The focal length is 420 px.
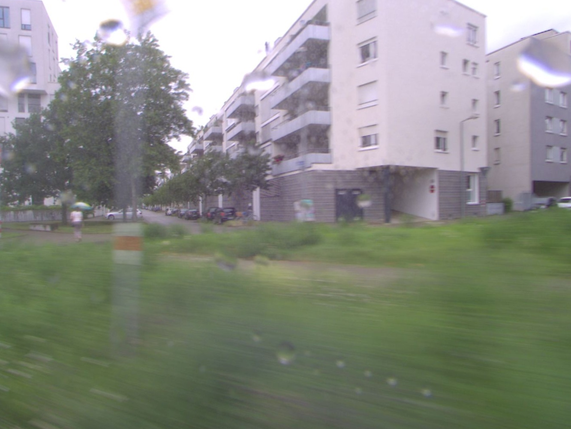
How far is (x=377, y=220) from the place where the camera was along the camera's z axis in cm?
3022

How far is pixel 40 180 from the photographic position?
35.0 meters

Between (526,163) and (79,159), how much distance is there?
4021 cm

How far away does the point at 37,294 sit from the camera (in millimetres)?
4318

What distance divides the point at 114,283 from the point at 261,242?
6.82m

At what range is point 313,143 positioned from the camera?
33.5 m

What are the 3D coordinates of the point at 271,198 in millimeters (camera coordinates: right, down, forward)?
(-1430, -1555, 42568)

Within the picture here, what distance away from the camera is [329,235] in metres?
12.9

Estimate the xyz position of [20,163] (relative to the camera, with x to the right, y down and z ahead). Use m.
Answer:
(-21.10, -3.89, 32.57)

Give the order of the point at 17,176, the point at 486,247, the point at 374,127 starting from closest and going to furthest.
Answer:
the point at 486,247
the point at 374,127
the point at 17,176

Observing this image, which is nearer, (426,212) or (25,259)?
(25,259)

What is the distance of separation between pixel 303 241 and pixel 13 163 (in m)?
32.3

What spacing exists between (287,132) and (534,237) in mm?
23816

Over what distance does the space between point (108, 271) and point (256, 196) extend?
37339 mm

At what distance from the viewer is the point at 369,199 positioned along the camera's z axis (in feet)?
98.6

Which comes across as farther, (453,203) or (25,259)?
(453,203)

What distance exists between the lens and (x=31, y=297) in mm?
4369

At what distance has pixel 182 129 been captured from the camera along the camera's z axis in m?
36.6

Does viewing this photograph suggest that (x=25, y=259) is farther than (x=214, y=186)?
No

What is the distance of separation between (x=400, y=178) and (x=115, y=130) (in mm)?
23479

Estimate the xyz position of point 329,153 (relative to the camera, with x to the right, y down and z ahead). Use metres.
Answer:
(3.01, -4.06, 29.46)

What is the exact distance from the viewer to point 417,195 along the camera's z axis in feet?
109

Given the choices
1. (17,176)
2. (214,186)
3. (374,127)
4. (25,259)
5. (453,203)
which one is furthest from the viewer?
(214,186)
